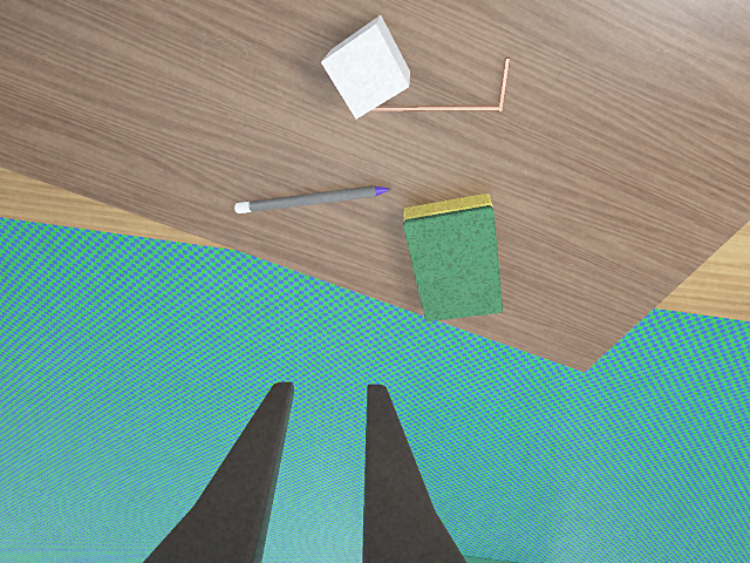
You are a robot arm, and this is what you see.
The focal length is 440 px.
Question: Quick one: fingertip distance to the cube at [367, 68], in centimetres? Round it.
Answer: 19 cm.

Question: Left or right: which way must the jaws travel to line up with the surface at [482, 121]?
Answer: Right.

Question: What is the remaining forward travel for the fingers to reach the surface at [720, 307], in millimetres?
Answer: 212 mm.

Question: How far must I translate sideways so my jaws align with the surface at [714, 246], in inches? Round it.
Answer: Right by 10 in.

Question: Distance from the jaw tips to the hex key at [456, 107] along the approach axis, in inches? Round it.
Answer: 9 in.

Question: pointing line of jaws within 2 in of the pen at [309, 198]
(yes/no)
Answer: No.

